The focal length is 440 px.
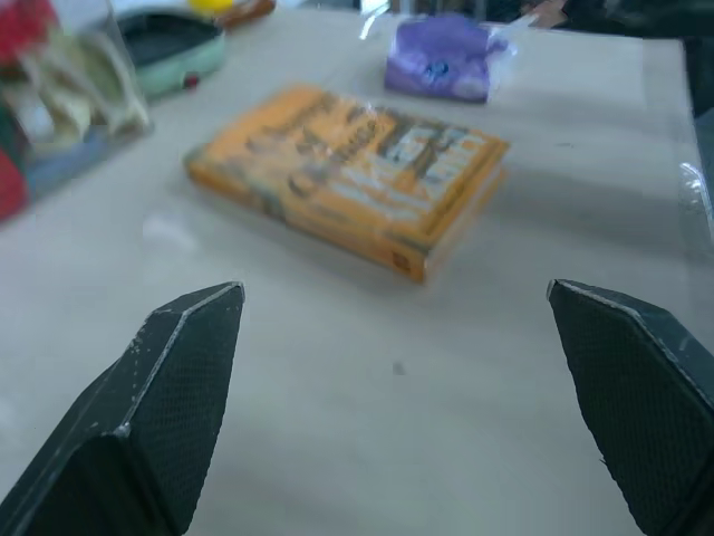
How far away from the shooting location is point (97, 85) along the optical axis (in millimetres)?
433

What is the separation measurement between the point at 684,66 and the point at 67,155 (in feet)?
2.21

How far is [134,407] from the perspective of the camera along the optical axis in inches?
2.29

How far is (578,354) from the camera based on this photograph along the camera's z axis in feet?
0.29

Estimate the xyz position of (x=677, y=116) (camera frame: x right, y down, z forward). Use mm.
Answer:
(309, -148, 420)

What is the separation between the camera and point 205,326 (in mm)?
78

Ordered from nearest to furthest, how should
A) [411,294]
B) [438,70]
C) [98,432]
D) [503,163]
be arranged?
1. [98,432]
2. [411,294]
3. [503,163]
4. [438,70]

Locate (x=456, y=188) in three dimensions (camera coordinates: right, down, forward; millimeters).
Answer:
(72, -59, 320)

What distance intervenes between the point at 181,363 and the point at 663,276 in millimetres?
312

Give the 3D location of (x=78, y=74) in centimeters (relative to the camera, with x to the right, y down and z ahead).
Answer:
(-26.7, -18.7, 41.6)

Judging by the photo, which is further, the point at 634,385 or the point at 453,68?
the point at 453,68

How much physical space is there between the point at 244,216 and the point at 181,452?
30.0cm

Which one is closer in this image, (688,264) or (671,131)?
(688,264)

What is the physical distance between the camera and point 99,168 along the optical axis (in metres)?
0.43

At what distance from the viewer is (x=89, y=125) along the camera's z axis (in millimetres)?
433

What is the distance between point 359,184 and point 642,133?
27.9cm

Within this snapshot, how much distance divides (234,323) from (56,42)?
1.468 feet

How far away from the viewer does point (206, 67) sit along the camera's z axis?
563mm

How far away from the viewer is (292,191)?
33.0 cm

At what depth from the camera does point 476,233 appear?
1.050 ft

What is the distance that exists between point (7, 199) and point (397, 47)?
1.389ft

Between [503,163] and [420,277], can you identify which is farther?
[503,163]

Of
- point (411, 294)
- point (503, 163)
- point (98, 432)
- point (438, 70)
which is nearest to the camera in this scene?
point (98, 432)
